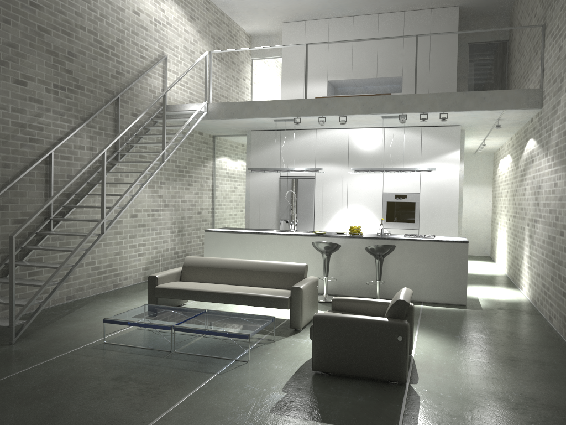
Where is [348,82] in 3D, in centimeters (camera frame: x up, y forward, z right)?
(324, 1224, 164)

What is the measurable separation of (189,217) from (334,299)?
593cm

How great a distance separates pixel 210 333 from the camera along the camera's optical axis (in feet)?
15.7

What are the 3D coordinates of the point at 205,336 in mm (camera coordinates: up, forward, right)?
(-1391, 5495, -864)

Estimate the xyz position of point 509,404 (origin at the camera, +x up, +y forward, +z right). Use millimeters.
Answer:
(-1494, 3822, 1769)

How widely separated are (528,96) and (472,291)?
133 inches

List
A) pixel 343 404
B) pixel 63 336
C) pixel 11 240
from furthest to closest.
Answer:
pixel 63 336
pixel 11 240
pixel 343 404

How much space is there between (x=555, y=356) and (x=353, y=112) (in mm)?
4774

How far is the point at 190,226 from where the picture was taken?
1049 centimetres

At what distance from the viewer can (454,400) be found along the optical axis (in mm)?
3864

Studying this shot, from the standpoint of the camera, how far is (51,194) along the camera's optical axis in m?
6.64

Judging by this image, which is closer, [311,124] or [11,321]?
[11,321]

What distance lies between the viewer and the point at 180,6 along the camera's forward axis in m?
9.84

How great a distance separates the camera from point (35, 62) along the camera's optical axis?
6402 mm

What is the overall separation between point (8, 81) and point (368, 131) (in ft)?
20.5

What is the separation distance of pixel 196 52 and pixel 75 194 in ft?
15.8

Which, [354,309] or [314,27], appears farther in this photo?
[314,27]

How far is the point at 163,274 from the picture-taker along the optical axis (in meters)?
6.51

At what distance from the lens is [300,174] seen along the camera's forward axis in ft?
33.2

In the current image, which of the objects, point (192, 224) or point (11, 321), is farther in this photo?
point (192, 224)

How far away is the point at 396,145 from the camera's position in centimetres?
951

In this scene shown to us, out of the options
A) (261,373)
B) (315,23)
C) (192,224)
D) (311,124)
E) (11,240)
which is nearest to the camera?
(261,373)

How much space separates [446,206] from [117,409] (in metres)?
7.28
